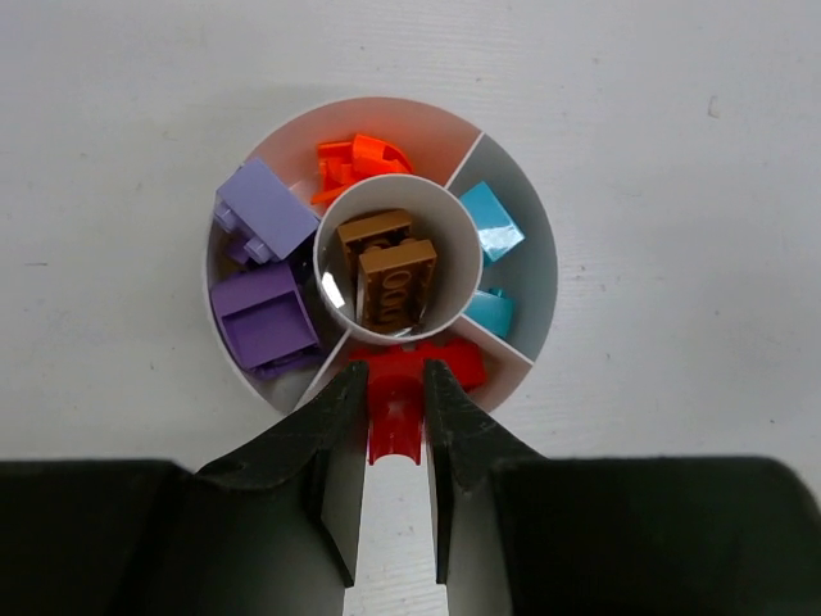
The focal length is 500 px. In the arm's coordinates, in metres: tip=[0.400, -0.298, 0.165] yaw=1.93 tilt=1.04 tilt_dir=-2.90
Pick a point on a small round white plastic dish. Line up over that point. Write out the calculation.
Small round white plastic dish: at (536, 276)
Where the gripper would land: (394, 369)
Error right in the image ~ 0.074 m
Error up in the image ~ 0.043 m
Image right, in the arm's axes = (cos(yaw), sin(yaw)) = (cos(1.93), sin(1.93)) = (-0.352, 0.936)
Image up, in the arm's axes = (-sin(yaw), cos(yaw)) = (-0.936, -0.352)
Move = error right * image right + error up * image up = 0.074 * (-0.352, 0.936) + 0.043 * (-0.936, -0.352) = (-0.066, 0.054) m
New position = tip + move = (0.400, -0.298) + (-0.066, 0.054) = (0.334, -0.244) m
Distance to move = sqrt((-0.066)**2 + 0.054**2) = 0.085 m
Lined up before moving (within 0.02 m)? 0.085 >= 0.02, so no
